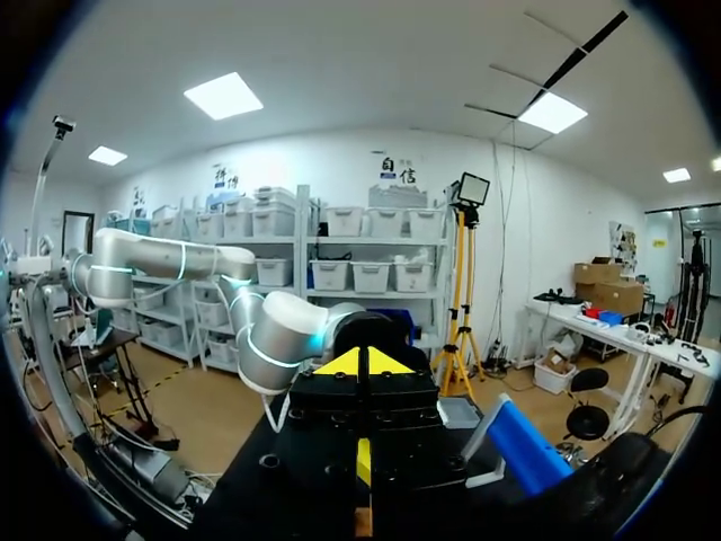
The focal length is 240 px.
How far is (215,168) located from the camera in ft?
7.772

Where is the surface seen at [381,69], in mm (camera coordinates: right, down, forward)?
(120, -1464, 1350)

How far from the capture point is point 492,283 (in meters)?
2.314

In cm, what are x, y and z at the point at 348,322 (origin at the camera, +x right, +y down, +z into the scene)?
(-1.5, 5.5, 21.4)

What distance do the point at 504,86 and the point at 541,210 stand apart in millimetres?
1647

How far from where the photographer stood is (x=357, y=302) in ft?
7.804

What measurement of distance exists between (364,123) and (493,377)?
3.003 meters

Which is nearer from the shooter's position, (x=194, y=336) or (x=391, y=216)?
(x=391, y=216)

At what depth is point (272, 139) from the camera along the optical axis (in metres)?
2.343

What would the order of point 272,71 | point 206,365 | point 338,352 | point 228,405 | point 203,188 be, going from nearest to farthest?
point 338,352 < point 272,71 < point 228,405 < point 206,365 < point 203,188

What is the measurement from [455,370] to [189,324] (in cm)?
288.6

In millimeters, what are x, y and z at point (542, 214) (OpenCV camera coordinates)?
(2175, -599, 2287)

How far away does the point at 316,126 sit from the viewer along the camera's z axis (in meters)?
2.260

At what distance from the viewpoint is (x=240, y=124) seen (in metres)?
2.003

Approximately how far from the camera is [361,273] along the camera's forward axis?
5.700 ft

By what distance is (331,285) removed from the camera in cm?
181.5

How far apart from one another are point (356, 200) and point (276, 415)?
2075 mm

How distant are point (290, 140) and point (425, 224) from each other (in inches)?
70.56

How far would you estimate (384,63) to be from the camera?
1.277 metres

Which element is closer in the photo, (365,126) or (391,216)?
(391,216)

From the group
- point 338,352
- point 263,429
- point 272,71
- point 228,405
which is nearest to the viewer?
point 338,352

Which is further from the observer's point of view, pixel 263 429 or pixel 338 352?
pixel 263 429

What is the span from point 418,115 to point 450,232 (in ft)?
4.100
